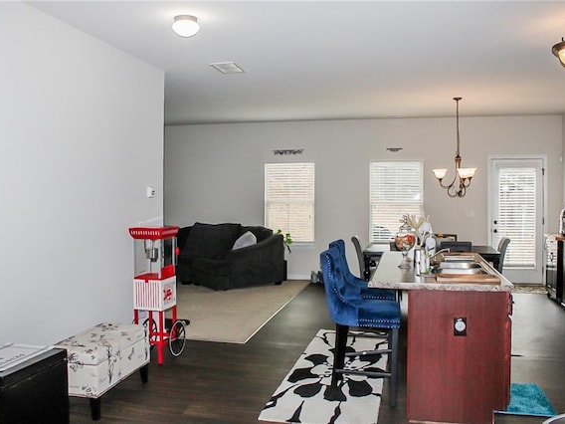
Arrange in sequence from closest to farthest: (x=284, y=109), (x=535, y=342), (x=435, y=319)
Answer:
(x=435, y=319)
(x=535, y=342)
(x=284, y=109)

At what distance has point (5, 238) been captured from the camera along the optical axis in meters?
3.39

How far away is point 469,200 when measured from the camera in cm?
853

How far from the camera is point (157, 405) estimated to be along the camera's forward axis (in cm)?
363

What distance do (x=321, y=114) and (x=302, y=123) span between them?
757mm

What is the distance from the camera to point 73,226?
4058 millimetres

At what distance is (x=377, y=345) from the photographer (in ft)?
16.4

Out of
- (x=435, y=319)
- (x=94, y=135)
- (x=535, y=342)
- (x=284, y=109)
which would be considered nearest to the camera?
(x=435, y=319)

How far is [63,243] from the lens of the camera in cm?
395

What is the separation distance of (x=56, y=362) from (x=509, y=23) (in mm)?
3771

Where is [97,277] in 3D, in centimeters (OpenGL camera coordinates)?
(-150, -53, -439)

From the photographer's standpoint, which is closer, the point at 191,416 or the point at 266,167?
the point at 191,416

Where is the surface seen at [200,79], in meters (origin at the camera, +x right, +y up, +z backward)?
(-0.88, 1.43, -5.79)

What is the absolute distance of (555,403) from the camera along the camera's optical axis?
3639 mm

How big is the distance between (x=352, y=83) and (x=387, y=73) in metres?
0.56

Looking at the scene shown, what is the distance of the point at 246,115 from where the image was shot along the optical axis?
846 cm

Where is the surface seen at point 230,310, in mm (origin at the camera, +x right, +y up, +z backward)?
(-645, -1211, -6633)

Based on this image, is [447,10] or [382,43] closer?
[447,10]

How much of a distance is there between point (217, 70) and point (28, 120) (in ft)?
7.35

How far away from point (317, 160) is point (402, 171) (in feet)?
4.61

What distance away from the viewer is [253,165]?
30.4 feet

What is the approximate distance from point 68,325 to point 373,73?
3.70m

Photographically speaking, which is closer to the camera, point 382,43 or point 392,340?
point 392,340
